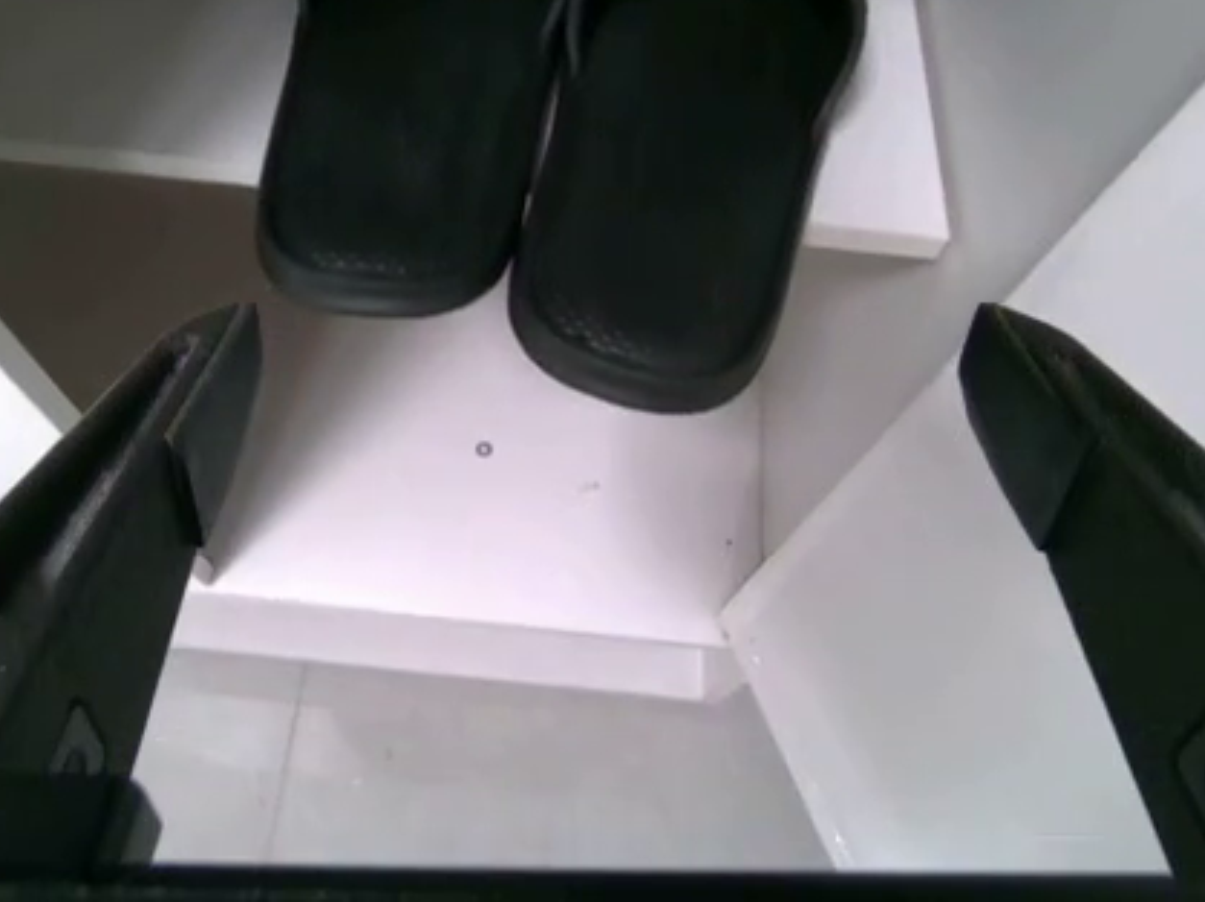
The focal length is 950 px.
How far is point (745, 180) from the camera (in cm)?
24.9
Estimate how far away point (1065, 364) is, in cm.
10.6
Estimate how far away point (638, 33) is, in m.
0.258
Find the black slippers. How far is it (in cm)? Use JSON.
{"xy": [416, 99], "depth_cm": 24.8}
